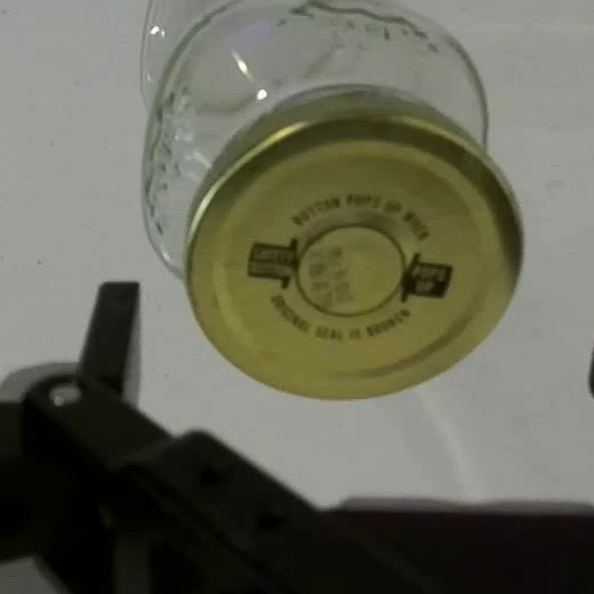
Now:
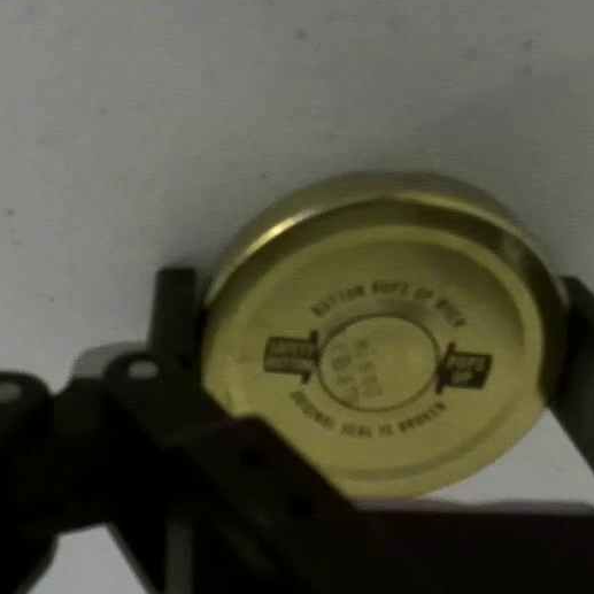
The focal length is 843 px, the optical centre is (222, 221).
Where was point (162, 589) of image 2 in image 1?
on the gripper
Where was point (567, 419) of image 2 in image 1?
on the gripper
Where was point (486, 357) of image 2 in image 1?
moved
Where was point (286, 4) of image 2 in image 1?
out of view
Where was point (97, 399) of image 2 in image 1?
on the gripper
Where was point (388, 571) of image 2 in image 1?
on the gripper
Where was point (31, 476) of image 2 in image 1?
on the gripper
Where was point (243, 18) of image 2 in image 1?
out of view
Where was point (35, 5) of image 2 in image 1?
out of view
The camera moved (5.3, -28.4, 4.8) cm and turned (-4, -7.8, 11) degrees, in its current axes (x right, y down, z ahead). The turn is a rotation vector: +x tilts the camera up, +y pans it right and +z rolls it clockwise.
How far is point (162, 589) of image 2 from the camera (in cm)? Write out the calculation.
Same point in image 1: it moves with the camera, so can't triangulate
Estimated depth ~ 10.8 cm
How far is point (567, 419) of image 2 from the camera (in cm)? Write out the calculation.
Same point in image 1: it moves with the camera, so can't triangulate
Estimated depth ~ 15.2 cm
